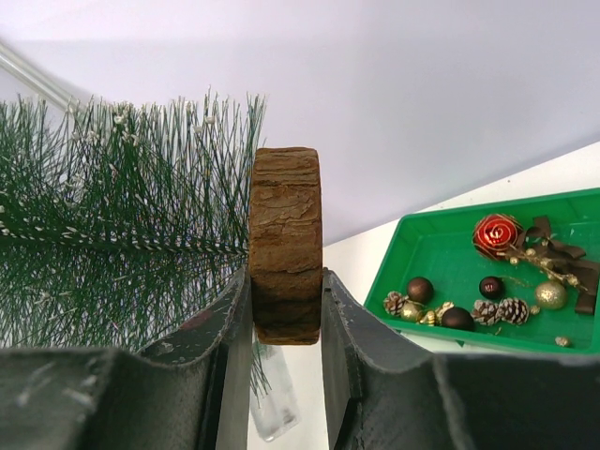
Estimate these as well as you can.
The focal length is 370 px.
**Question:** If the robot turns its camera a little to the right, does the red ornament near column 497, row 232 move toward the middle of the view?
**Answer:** yes

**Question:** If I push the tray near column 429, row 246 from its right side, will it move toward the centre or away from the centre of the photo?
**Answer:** toward the centre

